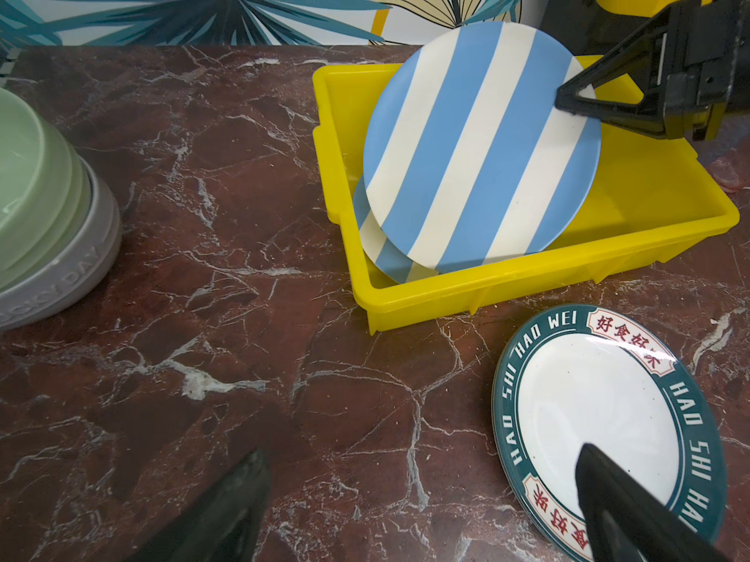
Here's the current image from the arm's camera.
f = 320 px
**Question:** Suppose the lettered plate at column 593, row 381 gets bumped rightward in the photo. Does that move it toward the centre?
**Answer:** No

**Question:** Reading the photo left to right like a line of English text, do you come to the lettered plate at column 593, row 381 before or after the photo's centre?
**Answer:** After

